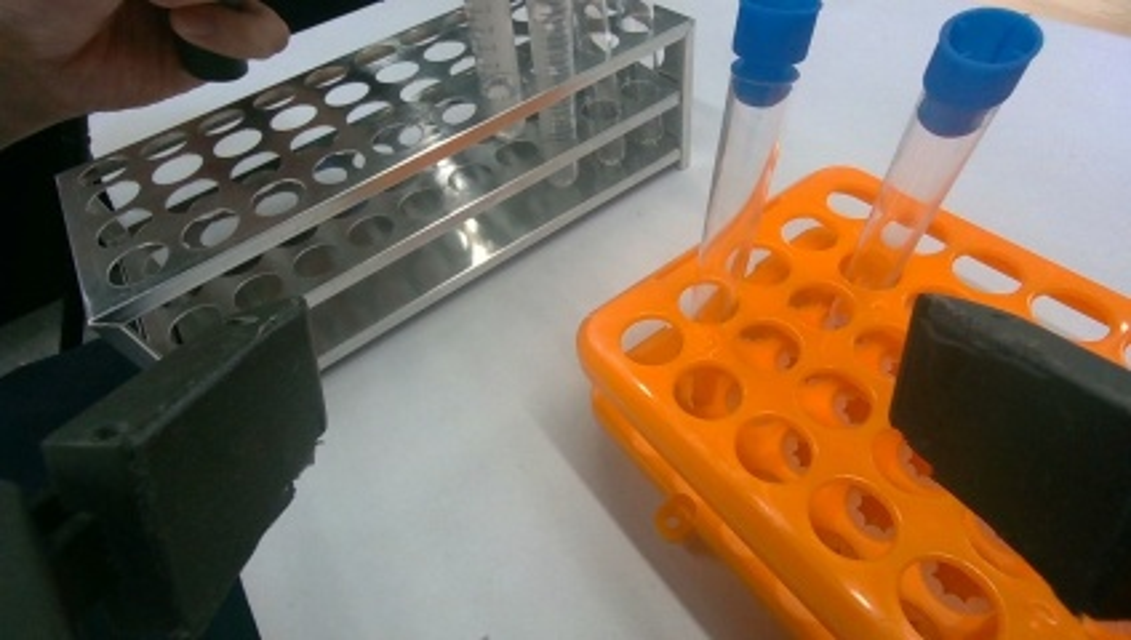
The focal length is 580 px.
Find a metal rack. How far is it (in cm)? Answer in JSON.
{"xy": [342, 193], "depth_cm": 19.3}
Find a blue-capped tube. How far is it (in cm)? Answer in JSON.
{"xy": [990, 38], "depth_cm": 10.5}
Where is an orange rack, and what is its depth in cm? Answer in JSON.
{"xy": [742, 388], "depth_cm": 15.2}
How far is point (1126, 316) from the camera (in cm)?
15.1
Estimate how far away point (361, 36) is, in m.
0.438
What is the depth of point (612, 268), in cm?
25.5
